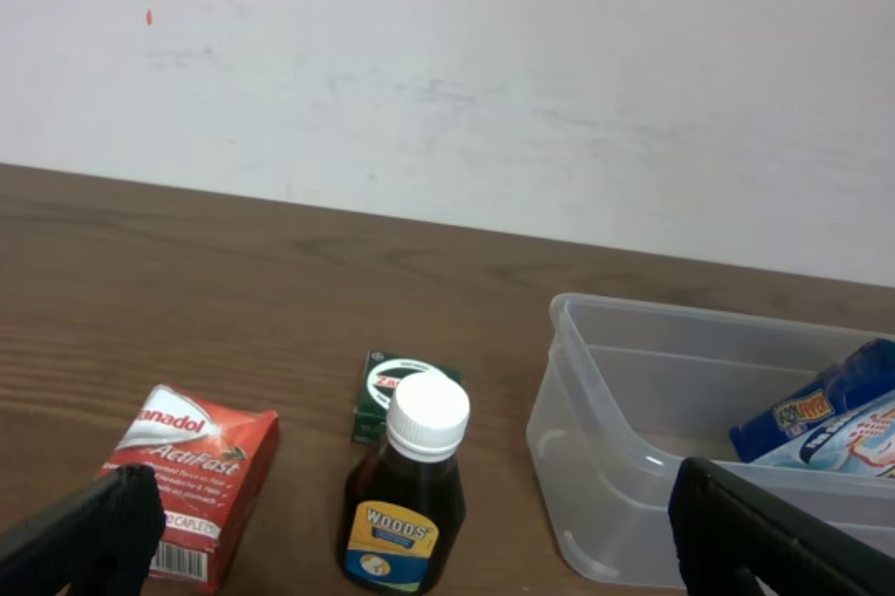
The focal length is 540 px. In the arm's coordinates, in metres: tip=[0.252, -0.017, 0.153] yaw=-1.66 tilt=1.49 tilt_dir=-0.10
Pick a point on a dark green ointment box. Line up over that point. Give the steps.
Dark green ointment box: pixel (390, 366)
Where the gripper would land: below the picture
Gap right in the picture: about 0.017 m
Gap up in the picture: about 0.208 m
Picture right, in the arm's axes = (cos(yaw), sin(yaw)) = (cos(-1.66), sin(-1.66)) = (-0.089, -0.996)
Picture up, in the arm's axes = (-sin(yaw), cos(yaw)) = (0.996, -0.089)
Move = gap right * picture right + gap up * picture up = 0.017 * (-0.089, -0.996) + 0.208 * (0.996, -0.089) = (0.206, -0.035) m
New position = tip + move = (0.252, -0.017) + (0.206, -0.035) = (0.458, -0.052) m
Distance to move = sqrt(0.206^2 + (-0.035)^2) = 0.209 m
Lined up before moving (within 0.02 m)? 0.209 >= 0.02, so no
